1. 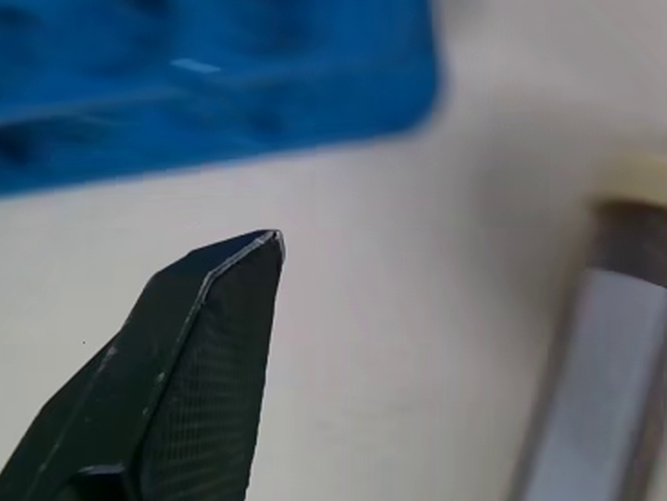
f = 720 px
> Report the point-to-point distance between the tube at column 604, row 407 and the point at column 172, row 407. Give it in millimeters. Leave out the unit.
104
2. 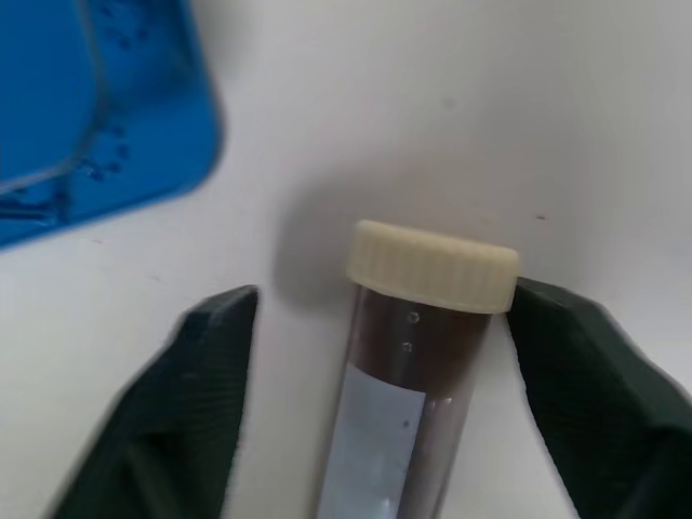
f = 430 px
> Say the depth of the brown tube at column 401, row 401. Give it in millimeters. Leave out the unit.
85
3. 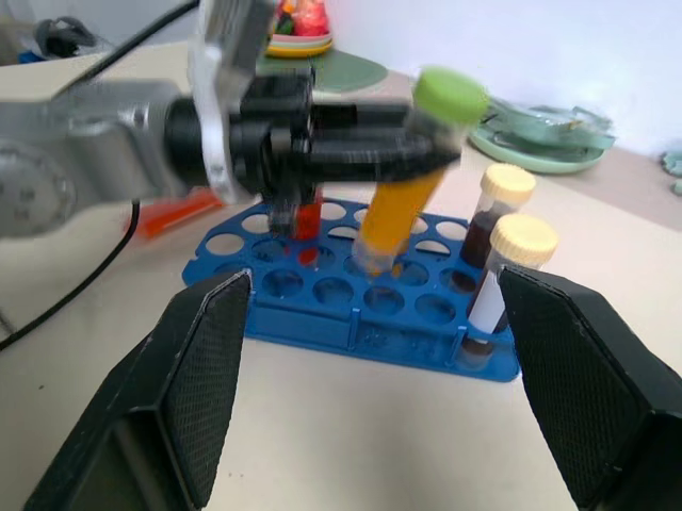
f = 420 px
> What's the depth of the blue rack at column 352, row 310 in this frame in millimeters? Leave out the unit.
267
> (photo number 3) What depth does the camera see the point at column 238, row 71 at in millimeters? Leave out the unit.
181
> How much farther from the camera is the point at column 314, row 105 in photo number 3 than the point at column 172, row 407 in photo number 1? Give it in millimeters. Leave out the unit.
158
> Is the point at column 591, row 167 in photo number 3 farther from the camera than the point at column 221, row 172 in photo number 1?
Yes
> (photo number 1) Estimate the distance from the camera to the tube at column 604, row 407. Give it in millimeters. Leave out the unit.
143
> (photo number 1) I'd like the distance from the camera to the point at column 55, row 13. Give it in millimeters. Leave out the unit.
176
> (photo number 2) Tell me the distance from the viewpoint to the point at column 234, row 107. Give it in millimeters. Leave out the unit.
103
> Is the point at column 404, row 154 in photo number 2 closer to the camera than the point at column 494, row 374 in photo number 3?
Yes
